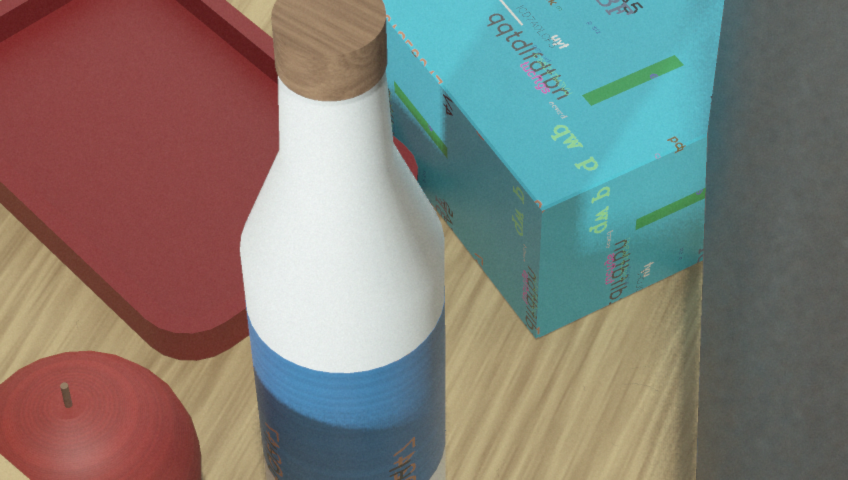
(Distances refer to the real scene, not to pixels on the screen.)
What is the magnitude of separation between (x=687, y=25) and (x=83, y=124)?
0.240 m

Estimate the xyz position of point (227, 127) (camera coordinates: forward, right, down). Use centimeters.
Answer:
(86.2, -7.7, -4.4)

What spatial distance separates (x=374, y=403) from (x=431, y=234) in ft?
0.189

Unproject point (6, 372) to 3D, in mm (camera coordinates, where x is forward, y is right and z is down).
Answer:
(790, -149, 47)

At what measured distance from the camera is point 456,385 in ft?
2.574

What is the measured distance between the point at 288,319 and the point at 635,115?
18.9 cm

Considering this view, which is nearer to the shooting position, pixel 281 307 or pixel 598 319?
pixel 281 307

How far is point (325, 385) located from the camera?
65.1cm

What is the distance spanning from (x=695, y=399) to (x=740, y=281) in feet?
0.966

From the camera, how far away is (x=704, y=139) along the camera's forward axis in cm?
76.4

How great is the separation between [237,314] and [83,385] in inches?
3.88

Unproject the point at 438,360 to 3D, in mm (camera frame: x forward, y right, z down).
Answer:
(672, 4, 37)

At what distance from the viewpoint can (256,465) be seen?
76.3cm

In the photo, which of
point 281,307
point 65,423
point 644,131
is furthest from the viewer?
point 644,131

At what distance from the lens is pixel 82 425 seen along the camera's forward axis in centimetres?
68.9

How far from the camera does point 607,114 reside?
0.769 meters

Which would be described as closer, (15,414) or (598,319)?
(15,414)

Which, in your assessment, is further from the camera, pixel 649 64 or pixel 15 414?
pixel 649 64

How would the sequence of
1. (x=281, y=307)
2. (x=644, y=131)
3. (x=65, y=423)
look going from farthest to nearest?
(x=644, y=131)
(x=65, y=423)
(x=281, y=307)

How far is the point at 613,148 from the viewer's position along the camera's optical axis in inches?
29.88

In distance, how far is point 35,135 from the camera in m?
0.860

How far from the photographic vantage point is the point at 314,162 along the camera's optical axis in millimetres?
598

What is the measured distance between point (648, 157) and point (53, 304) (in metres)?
0.226
